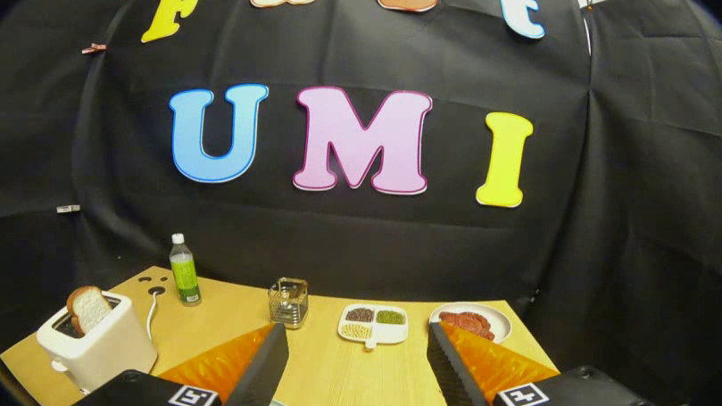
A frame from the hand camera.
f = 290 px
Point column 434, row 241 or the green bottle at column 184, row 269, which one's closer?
green bottle at column 184, row 269
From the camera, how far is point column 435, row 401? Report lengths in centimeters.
38
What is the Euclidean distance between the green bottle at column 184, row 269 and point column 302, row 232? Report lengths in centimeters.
35
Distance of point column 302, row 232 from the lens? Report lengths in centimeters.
81
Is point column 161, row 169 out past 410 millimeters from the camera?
Yes
